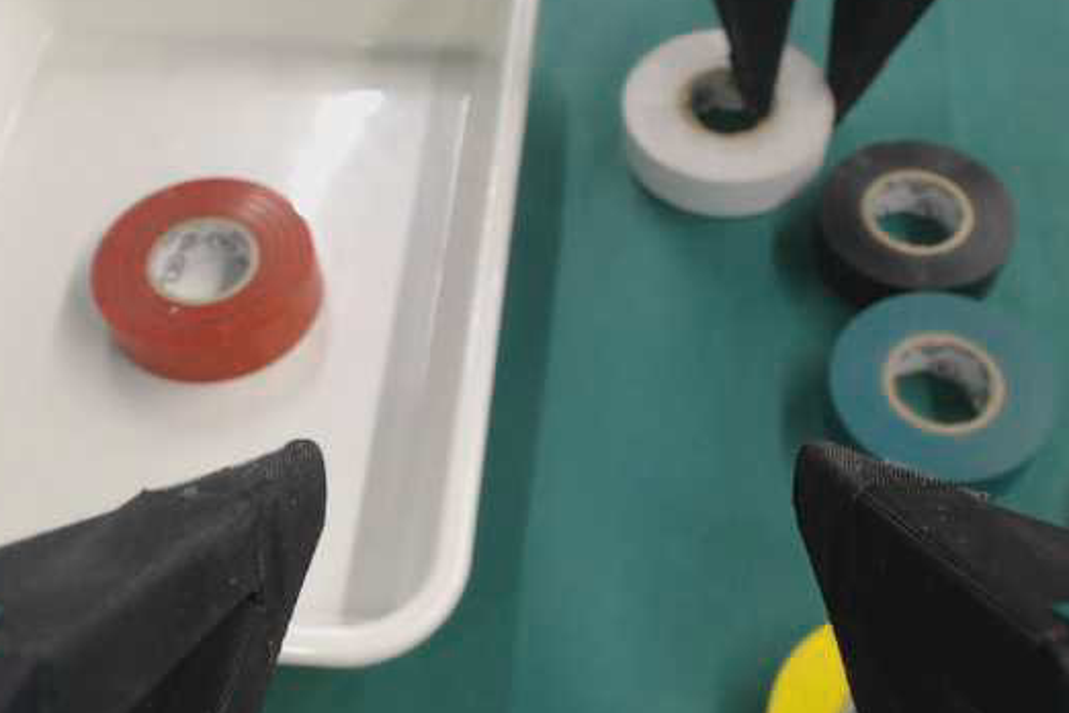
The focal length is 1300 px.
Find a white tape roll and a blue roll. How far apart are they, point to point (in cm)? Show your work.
White tape roll: at (709, 173), depth ≈ 46.3 cm
Blue roll: at (955, 337), depth ≈ 42.1 cm
Gap in the image plane ≈ 9.6 cm
Depth gap = 46.3 - 42.1 = 4.2 cm
Distance = √(gap in the image plane² + depth gap²) = √(9.6² + 4.2²) = 10.5 cm
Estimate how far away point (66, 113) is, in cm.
50.6
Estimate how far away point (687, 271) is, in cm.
46.1
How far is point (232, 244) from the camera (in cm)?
44.8
